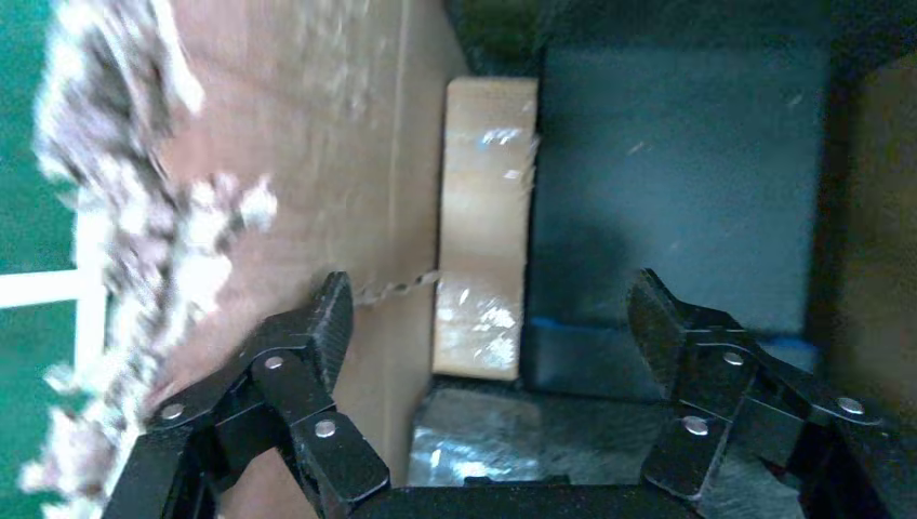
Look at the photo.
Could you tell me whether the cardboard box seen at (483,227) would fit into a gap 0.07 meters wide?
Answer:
Yes
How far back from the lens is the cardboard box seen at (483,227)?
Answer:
The cardboard box seen at (483,227) sits about 29.6 centimeters away.
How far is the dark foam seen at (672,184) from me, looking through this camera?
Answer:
Close to 30.3 centimeters.
